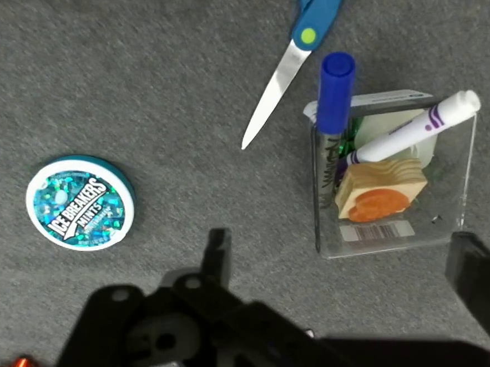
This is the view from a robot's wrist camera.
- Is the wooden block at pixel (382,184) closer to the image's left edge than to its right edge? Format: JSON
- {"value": "no"}
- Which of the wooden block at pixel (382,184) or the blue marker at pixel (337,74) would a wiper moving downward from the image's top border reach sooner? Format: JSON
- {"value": "the blue marker"}
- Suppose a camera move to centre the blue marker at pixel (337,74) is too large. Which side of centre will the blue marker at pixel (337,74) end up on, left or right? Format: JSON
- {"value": "left"}
